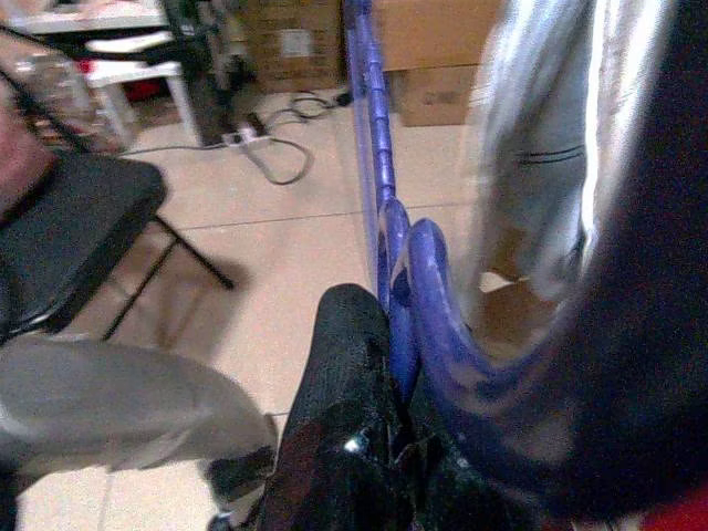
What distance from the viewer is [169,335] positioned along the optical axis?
107.7 centimetres

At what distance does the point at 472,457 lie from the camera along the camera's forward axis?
0.214 ft

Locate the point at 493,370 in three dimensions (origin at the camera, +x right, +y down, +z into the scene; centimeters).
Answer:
(1.9, 1.5, 6.1)

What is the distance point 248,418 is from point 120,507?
0.52 metres

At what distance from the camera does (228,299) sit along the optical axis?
113.3 cm

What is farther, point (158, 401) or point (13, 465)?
point (158, 401)

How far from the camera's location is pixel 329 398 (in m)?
0.06

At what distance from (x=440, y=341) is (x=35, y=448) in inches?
12.88

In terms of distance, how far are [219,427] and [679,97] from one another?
478 millimetres

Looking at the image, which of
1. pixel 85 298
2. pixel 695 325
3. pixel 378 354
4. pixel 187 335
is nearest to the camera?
pixel 695 325

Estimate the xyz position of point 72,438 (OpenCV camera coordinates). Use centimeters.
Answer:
(-19.7, 12.4, 31.1)

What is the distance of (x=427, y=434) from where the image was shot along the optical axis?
0.07 metres

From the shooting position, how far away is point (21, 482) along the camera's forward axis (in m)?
0.29

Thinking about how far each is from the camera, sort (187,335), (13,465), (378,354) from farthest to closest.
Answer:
(187,335), (13,465), (378,354)

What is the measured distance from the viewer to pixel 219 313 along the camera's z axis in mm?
1109

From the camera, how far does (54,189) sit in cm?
81.7

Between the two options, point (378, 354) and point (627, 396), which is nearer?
point (627, 396)

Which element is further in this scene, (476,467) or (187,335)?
(187,335)

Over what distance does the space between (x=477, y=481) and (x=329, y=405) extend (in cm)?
2.3

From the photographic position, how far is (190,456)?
429mm

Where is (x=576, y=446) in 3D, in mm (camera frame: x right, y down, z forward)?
(27, 22, 53)

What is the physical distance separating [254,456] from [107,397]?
259 mm

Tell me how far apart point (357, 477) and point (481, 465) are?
0.02 metres
